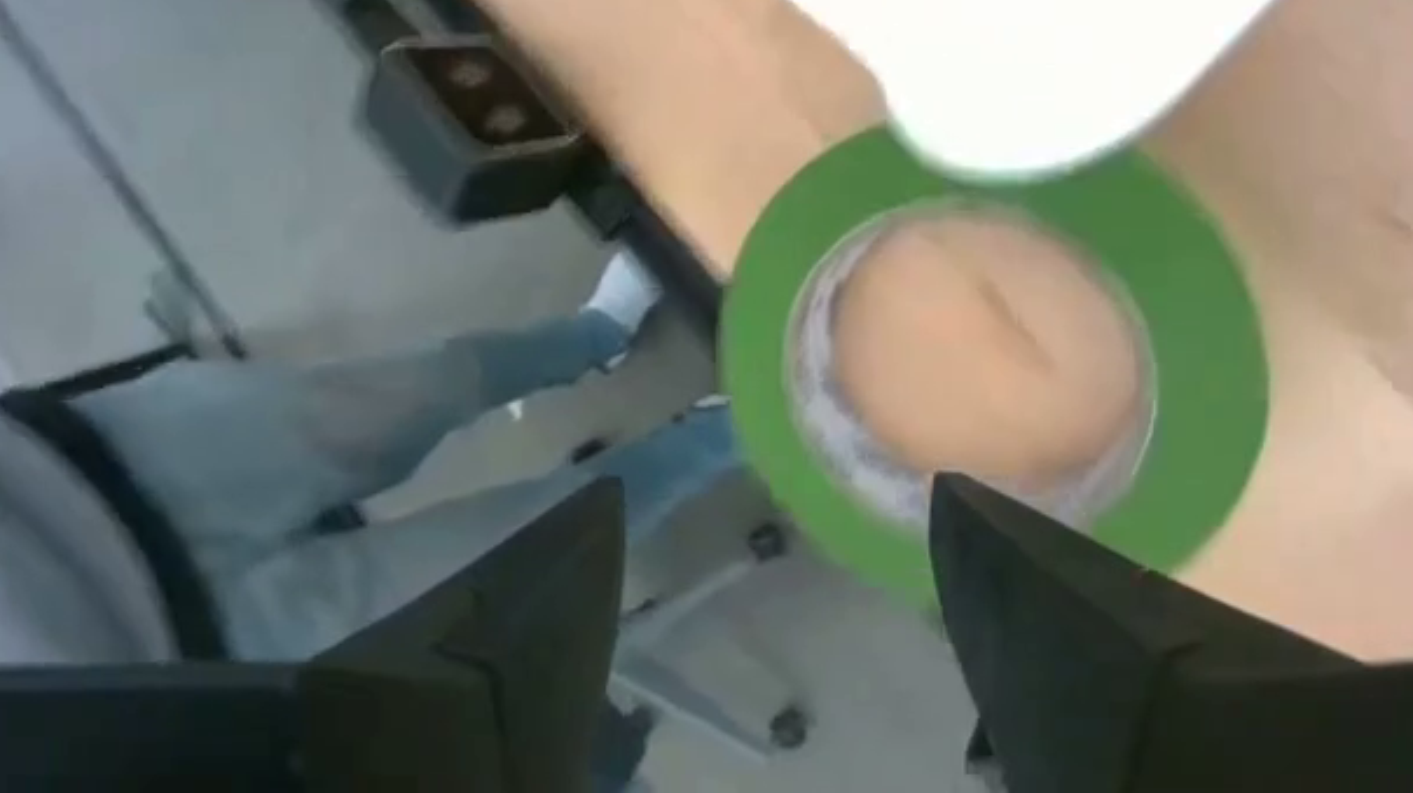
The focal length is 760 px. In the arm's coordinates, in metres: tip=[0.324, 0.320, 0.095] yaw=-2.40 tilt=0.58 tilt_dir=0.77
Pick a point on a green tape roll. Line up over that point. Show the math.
Green tape roll: at (1117, 204)
Spot straight below the gripper: (980, 326)
Error right in the image ≈ 0.027 m
Error up in the image ≈ 0.035 m
Image right, in the arm's axes = (cos(yaw), sin(yaw)) = (cos(-2.40), sin(-2.40)) = (-0.737, -0.675)
Image up, in the arm's axes = (-sin(yaw), cos(yaw)) = (0.675, -0.737)
Move = error right · image right + error up · image up = 0.027 · (-0.737, -0.675) + 0.035 · (0.675, -0.737) = (0.004, -0.044) m
Goal = tip + move = (0.324, 0.320) + (0.004, -0.044) = (0.328, 0.276) m
Length of the move = √(0.004² + (-0.044)²) = 0.044 m
Already lined up (within 0.02 m)? 0.044 ≥ 0.02, so no
